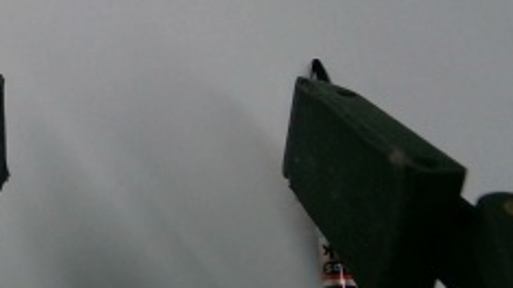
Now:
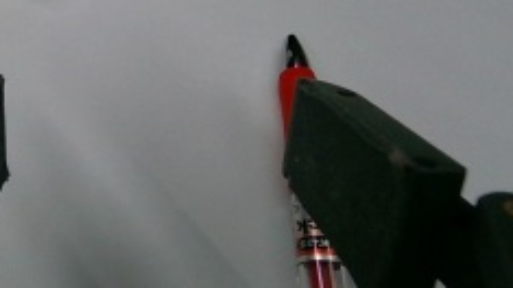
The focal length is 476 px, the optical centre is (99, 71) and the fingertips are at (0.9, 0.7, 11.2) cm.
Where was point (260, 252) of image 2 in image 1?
[273, 269]
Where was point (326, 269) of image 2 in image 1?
out of view
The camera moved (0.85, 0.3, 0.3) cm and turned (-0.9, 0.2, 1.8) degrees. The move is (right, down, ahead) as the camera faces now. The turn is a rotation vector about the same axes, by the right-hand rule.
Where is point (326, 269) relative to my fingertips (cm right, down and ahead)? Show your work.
In image 1: out of view, so can't triangulate
Depth by eye ≈ 11.3 cm
Right of the camera = (x − centre x) × depth / focal length = (326 − 99) × 11.3 / 476 = 5.4 cm
Down from the camera = (y − centre y) × depth / focal length = (269 − 71) × 11.3 / 476 = 4.7 cm
From the fingertips = (right, down, depth) − fingertips = (5.4, 4.7, 11.3) − (0.9, 0.7, 11.2) = (4.5, 4.0, 0.1) cm
Is that point where the fingertips would close? no
